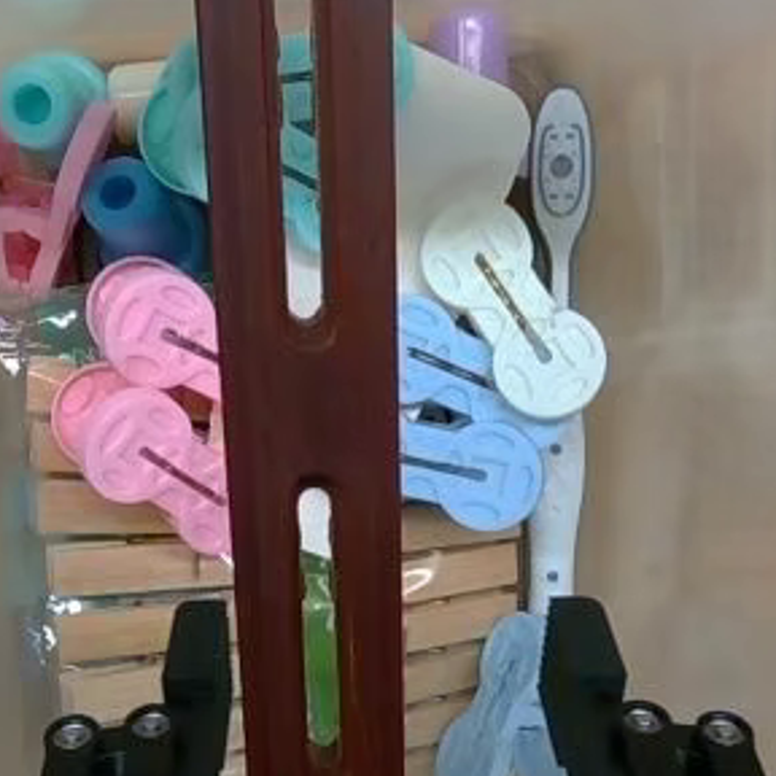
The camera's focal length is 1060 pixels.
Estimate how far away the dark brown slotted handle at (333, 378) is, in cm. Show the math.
Physical size: about 1.9 cm
Edges: (225, 380), (395, 377)
Apparent size = sqrt((395 - 225)^2 + (380 - 377)^2) = 170 px
Distance = focal length * physical size / apparent size = 1060 * 1.9 / 170 = 11.8 cm
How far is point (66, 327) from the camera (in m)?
0.243
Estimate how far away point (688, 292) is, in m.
0.278
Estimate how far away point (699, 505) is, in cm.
29.7
